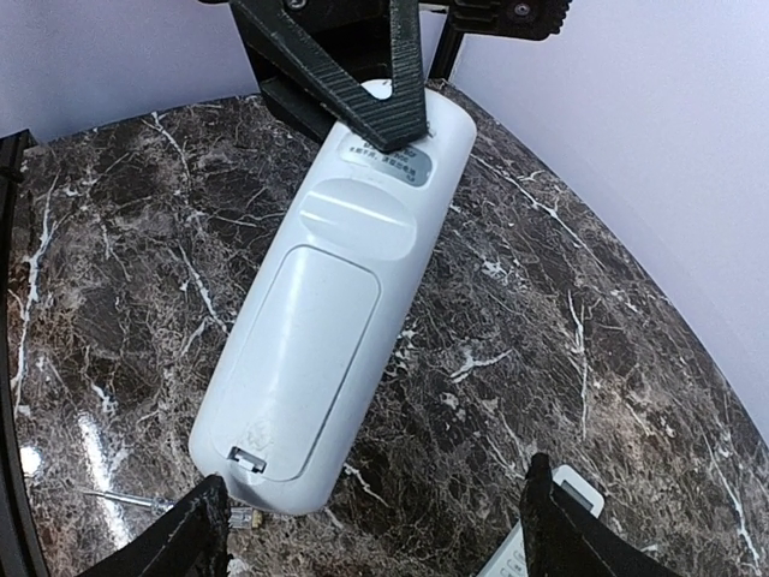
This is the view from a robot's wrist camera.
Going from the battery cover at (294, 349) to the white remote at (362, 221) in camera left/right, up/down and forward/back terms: 1.7 cm right, 3.3 cm up and 0.8 cm forward.
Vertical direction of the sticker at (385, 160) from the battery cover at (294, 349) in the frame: up
